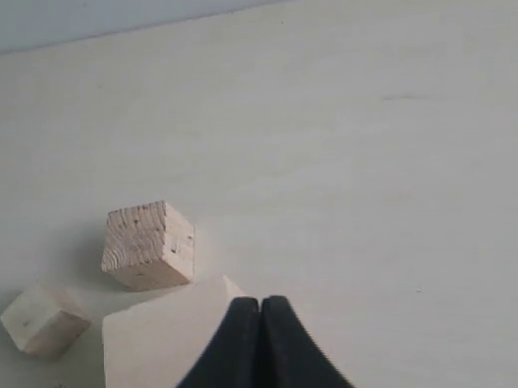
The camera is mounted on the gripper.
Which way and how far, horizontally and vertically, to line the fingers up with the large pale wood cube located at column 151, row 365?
Move 5.7 centimetres to the left and 11.0 centimetres down.
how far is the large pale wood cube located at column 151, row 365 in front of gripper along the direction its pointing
The large pale wood cube located at column 151, row 365 is 12.5 centimetres ahead.
